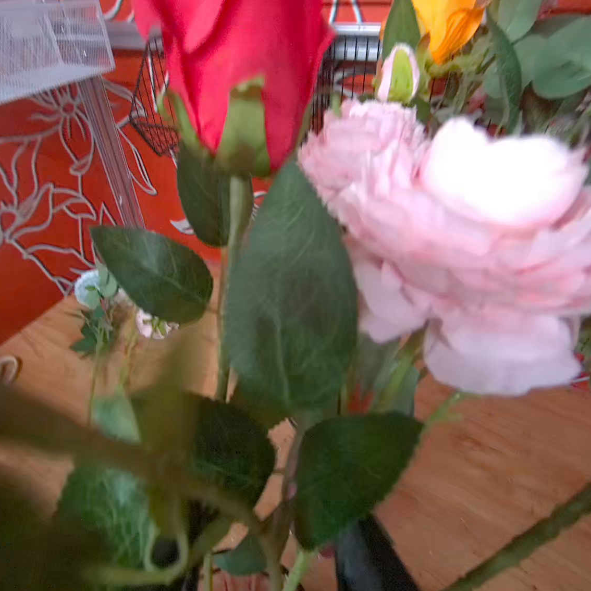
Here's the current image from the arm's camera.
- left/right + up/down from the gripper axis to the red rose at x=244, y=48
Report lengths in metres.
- 0.007 m to the left and 0.102 m up
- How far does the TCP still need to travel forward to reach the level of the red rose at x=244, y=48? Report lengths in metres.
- around 0.042 m
